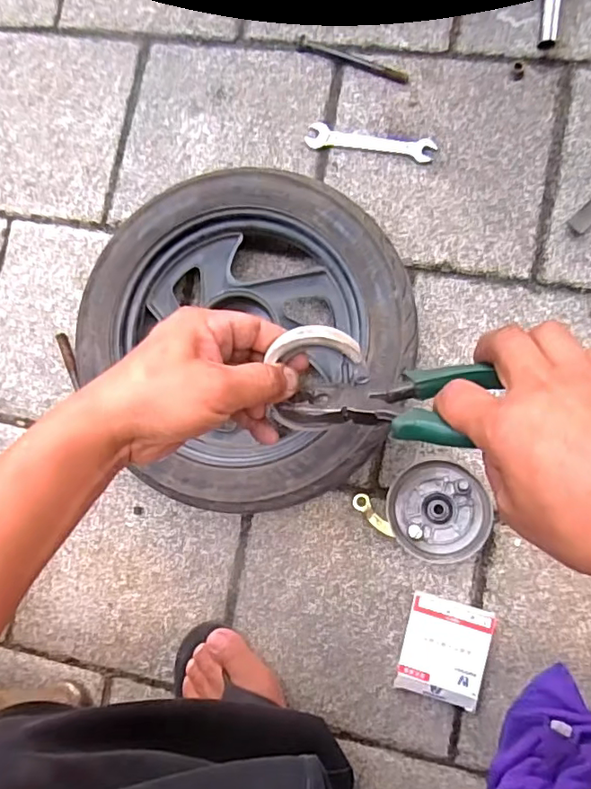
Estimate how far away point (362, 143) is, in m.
0.62
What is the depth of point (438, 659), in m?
0.54
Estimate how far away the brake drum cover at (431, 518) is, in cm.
56.3
